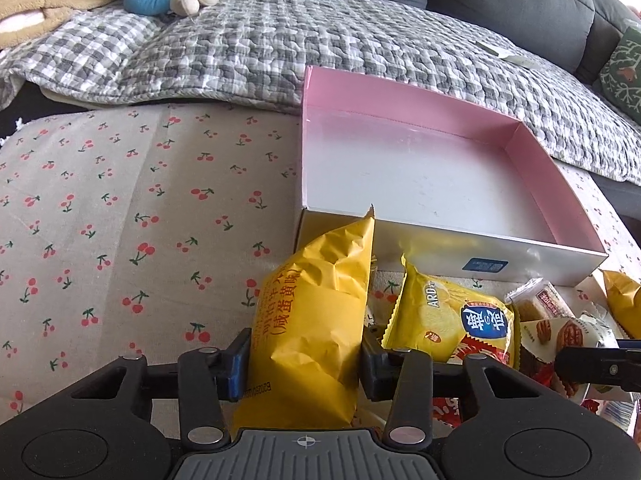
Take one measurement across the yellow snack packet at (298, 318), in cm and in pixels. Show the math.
Real size ~ 4.0 cm
Edge pixels: (255, 314), (362, 325)
Apparent size = sqrt((362 - 255)**2 + (325 - 314)**2) = 108 px
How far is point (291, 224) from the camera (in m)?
0.237
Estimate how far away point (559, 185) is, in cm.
26.2
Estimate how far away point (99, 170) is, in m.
0.243
